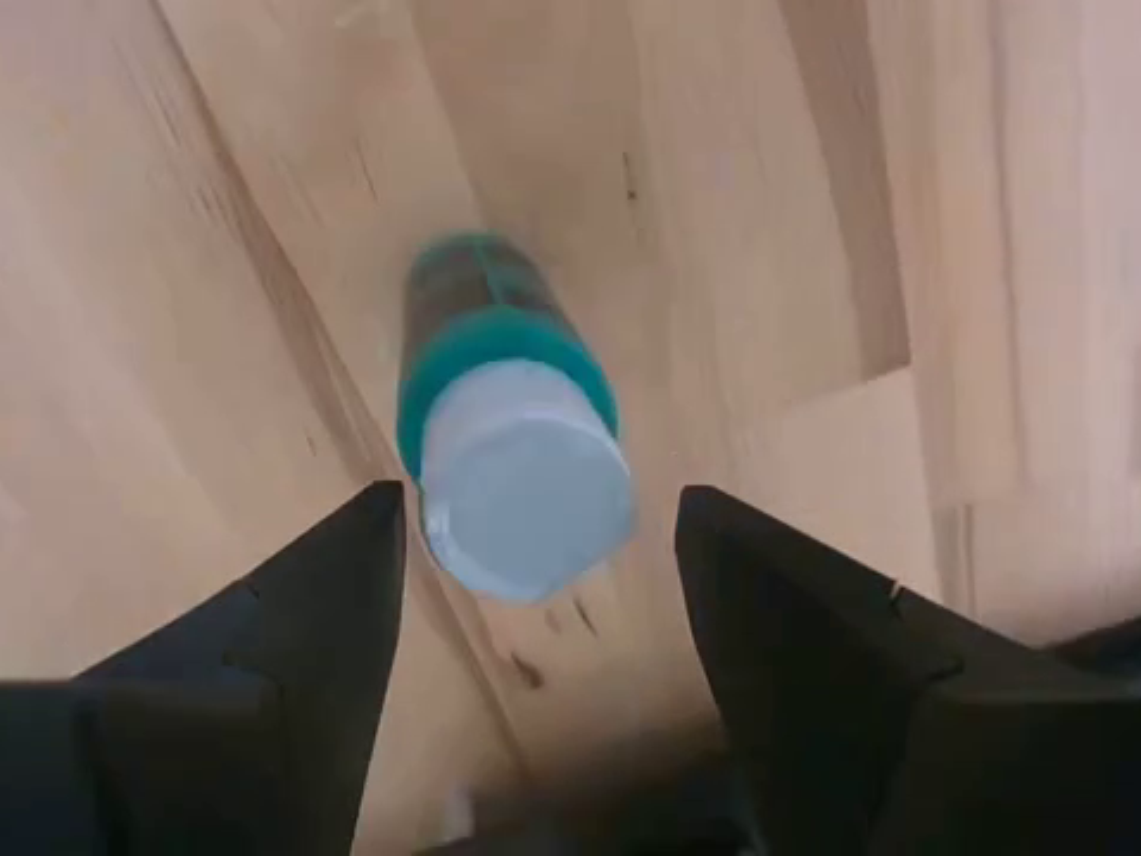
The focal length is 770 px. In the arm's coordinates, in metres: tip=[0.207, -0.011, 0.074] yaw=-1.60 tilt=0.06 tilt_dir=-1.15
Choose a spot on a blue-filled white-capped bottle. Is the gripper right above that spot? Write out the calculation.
Blue-filled white-capped bottle: pixel (505, 395)
Going straight down, the gripper lands at: (555, 563)
Error right in the image ≈ -0.008 m
Error up in the image ≈ 0.025 m
Image right, in the arm's axes = (cos(yaw), sin(yaw)) = (cos(-1.60), sin(-1.60)) = (-0.029, -1.000)
Image up, in the arm's axes = (-sin(yaw), cos(yaw)) = (1.000, -0.029)
Move = error right · image right + error up · image up = -0.008 · (-0.029, -1.000) + 0.025 · (1.000, -0.029) = (0.025, 0.007) m
Goal = tip + move = (0.207, -0.011) + (0.025, 0.007) = (0.232, -0.004) m
Length of the move = √(0.025² + 0.007²) = 0.026 m
Lined up (within 0.02 m)? 0.026 ≥ 0.02, so no
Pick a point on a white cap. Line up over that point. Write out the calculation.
White cap: pixel (521, 474)
Going straight down, the gripper lands at: (555, 563)
Error right in the image ≈ -0.007 m
Error up in the image ≈ 0.018 m
Image right, in the arm's axes = (cos(yaw), sin(yaw)) = (cos(-1.60), sin(-1.60)) = (-0.029, -1.000)
Image up, in the arm's axes = (-sin(yaw), cos(yaw)) = (1.000, -0.029)
Move = error right · image right + error up · image up = -0.007 · (-0.029, -1.000) + 0.018 · (1.000, -0.029) = (0.018, 0.006) m
Goal = tip + move = (0.207, -0.011) + (0.018, 0.006) = (0.225, -0.005) m
Length of the move = √(0.018² + 0.006²) = 0.019 m
Lined up already (within 0.02 m)? 0.019 < 0.02, so yes
